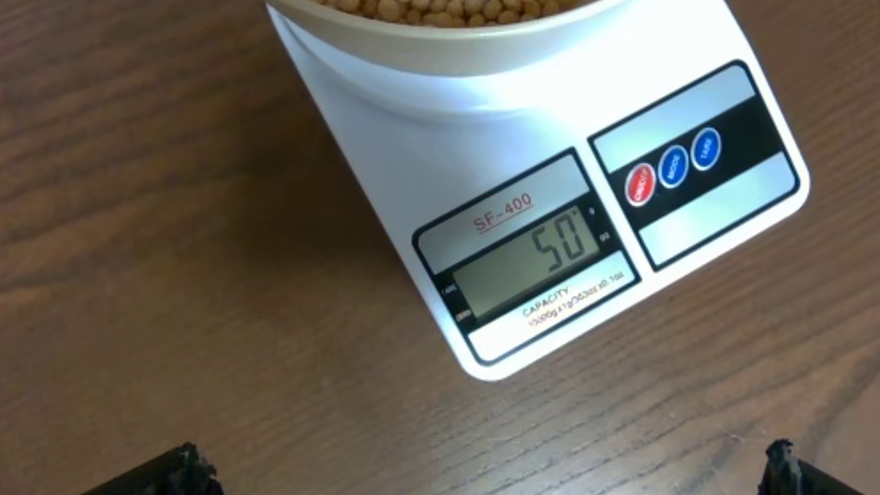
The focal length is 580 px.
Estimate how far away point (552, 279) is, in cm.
21.4
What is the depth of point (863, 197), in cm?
23.1
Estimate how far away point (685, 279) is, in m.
0.226
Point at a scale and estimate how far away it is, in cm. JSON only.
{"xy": [568, 176], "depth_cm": 21.3}
